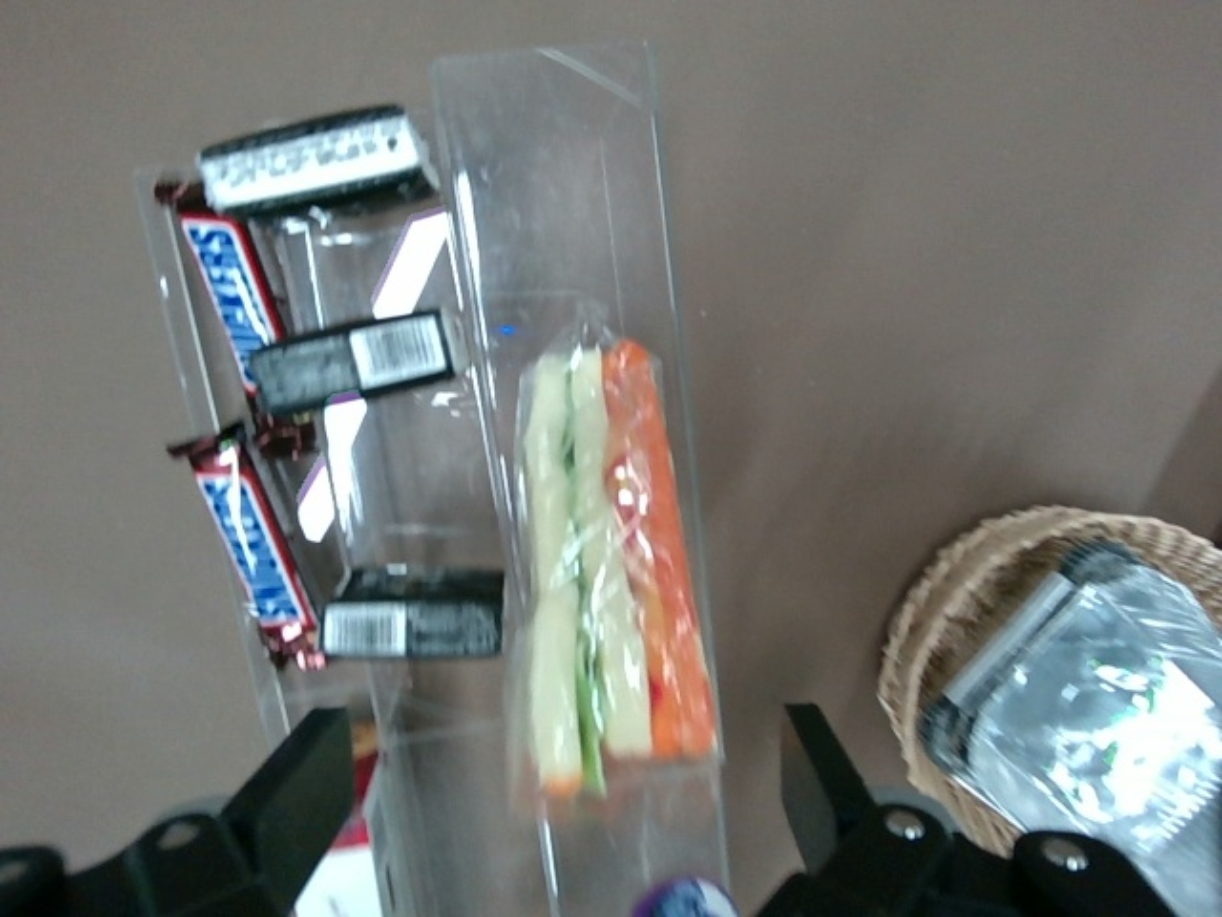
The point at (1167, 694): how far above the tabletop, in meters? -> The point at (1167, 694) is 0.053 metres above the tabletop.
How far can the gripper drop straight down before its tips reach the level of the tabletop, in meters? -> The tool tip's height over the tabletop is 0.286 metres.
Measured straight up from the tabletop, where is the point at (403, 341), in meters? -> Relative to the tabletop, the height of the point at (403, 341) is 0.139 metres.
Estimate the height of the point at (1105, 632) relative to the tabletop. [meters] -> Relative to the tabletop, the height of the point at (1105, 632) is 0.052 metres.
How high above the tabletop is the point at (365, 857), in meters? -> Measured up from the tabletop, the point at (365, 857) is at 0.112 metres.
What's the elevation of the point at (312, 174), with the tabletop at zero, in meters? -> The point at (312, 174) is 0.139 metres above the tabletop.
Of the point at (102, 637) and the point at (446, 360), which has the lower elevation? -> Of the point at (102, 637) and the point at (446, 360), the point at (102, 637) is lower.
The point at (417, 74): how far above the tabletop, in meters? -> The point at (417, 74) is 0.000 metres above the tabletop.
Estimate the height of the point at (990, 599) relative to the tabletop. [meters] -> The point at (990, 599) is 0.030 metres above the tabletop.
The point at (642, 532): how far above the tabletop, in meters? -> The point at (642, 532) is 0.206 metres above the tabletop.
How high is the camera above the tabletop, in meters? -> The lens's height over the tabletop is 0.428 metres.
